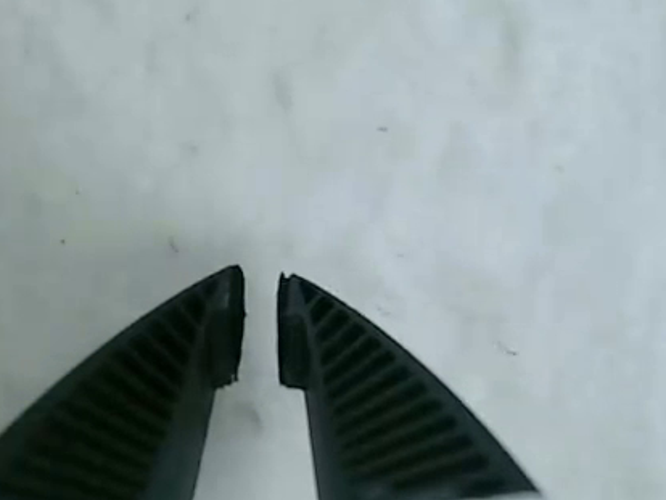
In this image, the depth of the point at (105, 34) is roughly 167 millimetres.
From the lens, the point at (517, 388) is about 187 millimetres away.
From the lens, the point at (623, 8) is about 195 millimetres away.
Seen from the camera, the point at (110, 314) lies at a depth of 165 millimetres.
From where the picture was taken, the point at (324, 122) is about 178 millimetres away.
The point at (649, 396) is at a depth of 194 millimetres.
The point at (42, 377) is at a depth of 161 millimetres.
